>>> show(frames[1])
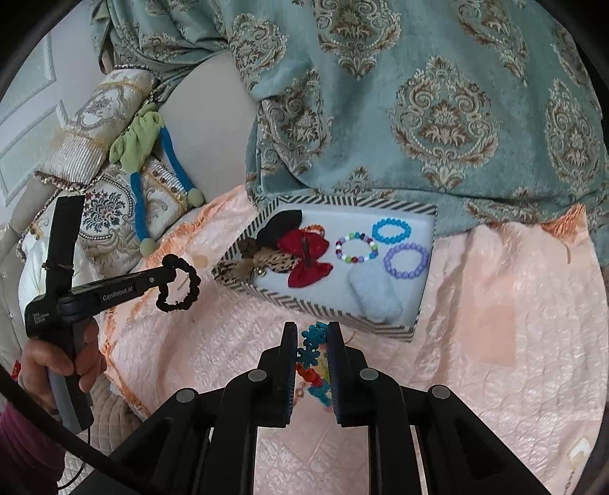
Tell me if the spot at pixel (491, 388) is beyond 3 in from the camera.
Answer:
Yes.
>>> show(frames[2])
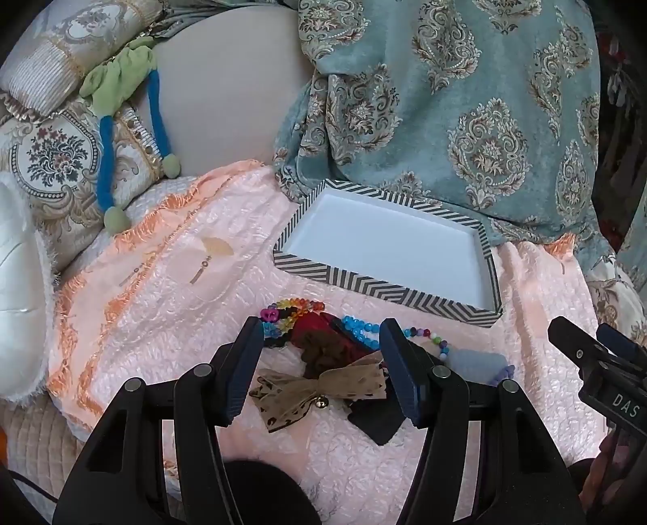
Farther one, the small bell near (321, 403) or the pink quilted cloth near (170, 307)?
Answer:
The pink quilted cloth.
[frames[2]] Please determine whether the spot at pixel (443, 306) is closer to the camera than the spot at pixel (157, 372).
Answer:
No.
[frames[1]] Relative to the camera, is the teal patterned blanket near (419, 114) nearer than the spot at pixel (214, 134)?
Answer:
Yes.
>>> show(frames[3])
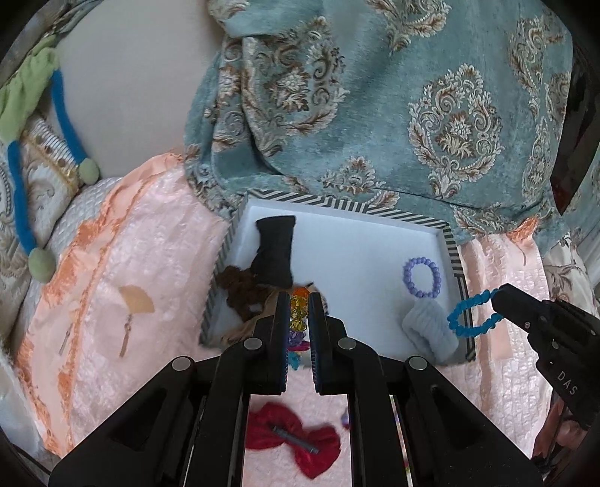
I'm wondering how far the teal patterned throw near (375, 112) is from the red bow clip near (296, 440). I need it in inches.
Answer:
17.1 in.
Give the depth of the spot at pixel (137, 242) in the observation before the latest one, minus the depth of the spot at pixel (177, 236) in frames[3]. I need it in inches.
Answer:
2.5 in.
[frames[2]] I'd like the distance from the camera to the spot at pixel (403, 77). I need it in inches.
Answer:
14.7 in.
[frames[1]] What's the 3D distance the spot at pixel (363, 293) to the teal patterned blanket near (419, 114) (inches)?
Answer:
13.4 in.
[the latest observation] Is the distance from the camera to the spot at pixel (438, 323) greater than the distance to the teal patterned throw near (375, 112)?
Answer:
No.
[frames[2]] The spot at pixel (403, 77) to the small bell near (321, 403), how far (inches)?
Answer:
21.8 in.
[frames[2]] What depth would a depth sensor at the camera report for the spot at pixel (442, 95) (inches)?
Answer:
15.4 in.
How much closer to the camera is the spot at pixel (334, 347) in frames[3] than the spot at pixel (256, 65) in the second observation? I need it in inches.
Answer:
14.3 in.
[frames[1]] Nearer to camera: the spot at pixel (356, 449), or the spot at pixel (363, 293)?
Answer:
The spot at pixel (356, 449).
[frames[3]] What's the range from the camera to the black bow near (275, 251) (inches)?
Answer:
10.6 in.
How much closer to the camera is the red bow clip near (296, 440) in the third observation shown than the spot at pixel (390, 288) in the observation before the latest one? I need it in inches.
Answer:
5.4 in.
